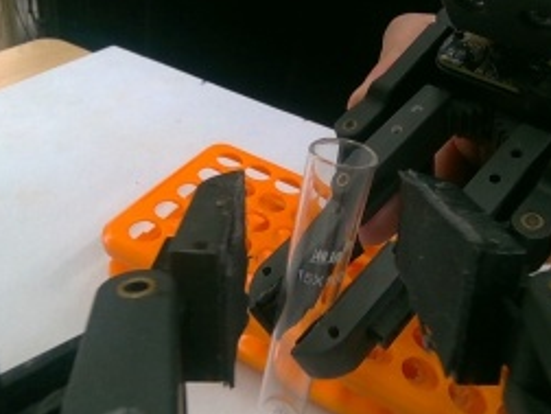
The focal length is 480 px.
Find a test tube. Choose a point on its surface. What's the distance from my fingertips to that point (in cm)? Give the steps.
Where the fingertips would meet: at (317, 211), depth ~ 11.2 cm
Test tube: at (322, 268), depth ~ 11.5 cm
Forward = object depth - fingertip depth = 11.5 - 11.2 = 0.3 cm
Right of the fingertips ~ 0.2 cm
Down from the fingertips ~ 1.4 cm
Straight-line distance = sqrt(forward**2 + right**2 + down**2) = sqrt(0.3**2 + 0.2**2 + 1.4**2) = 1.4 cm
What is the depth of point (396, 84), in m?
0.15
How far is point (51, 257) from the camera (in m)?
0.29
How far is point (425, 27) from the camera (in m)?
0.16
